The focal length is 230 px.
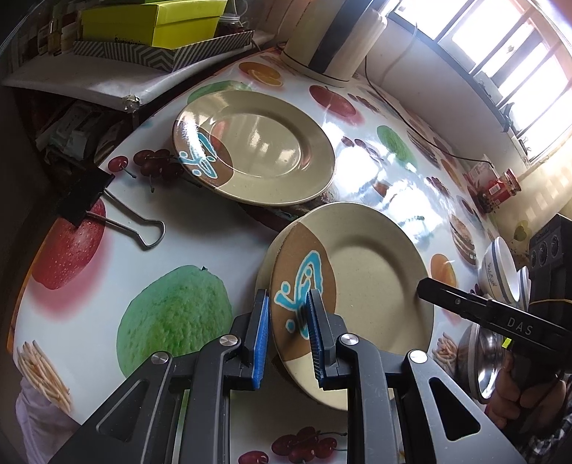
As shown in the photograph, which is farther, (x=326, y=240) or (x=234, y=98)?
(x=234, y=98)

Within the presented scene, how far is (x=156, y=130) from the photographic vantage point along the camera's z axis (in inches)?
6.63

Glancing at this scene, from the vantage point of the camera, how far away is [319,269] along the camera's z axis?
138 mm

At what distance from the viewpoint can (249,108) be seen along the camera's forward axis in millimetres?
207

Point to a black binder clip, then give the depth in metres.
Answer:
(102,209), 0.124 metres

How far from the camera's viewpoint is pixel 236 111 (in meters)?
0.199

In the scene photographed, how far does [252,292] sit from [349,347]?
84mm

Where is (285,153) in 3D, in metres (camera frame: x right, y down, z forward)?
(-0.001, -0.071, 0.198)

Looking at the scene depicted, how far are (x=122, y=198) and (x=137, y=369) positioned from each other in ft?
0.417

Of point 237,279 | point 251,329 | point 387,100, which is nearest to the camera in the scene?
point 251,329

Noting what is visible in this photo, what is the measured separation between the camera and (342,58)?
0.960 feet

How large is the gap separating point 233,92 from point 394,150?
24.7 cm

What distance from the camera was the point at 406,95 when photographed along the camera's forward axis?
1.599 feet

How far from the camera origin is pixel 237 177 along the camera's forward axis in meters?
0.162

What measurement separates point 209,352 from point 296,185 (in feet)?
0.455

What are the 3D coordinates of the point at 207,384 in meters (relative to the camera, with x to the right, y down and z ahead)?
(-0.023, 0.045, 0.053)

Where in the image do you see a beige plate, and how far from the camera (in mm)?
[365,271], 155 mm

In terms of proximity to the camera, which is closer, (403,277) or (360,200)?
(403,277)

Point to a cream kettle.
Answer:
[335, 35]

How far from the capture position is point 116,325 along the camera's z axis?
0.325 feet
